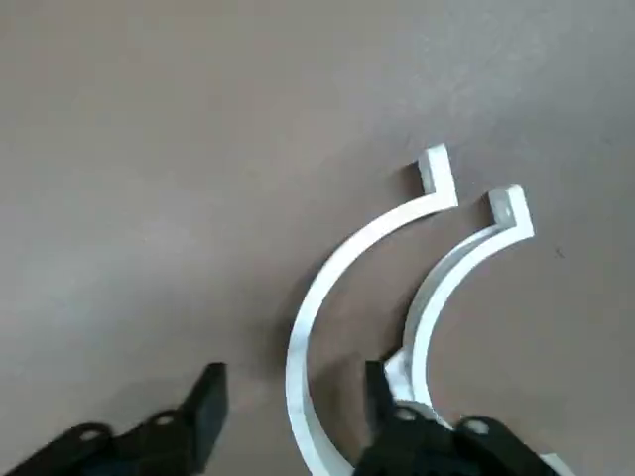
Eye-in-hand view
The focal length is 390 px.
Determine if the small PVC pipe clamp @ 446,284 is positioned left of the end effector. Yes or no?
No
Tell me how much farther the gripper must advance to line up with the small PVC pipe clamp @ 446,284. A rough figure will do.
1 centimeter
